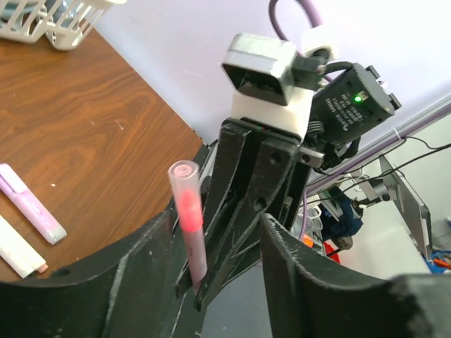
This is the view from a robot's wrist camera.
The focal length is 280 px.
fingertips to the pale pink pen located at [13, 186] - 31cm.
